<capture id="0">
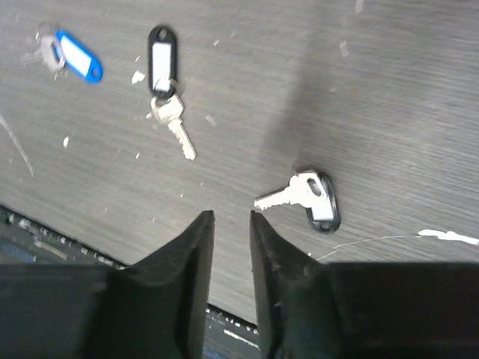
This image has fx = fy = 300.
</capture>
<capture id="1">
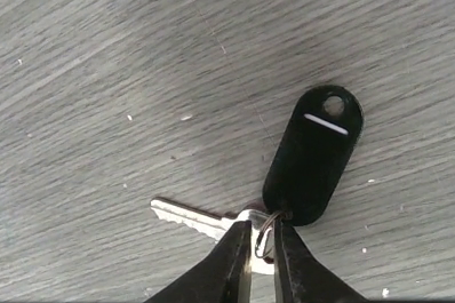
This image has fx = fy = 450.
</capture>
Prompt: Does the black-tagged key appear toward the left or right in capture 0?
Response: left

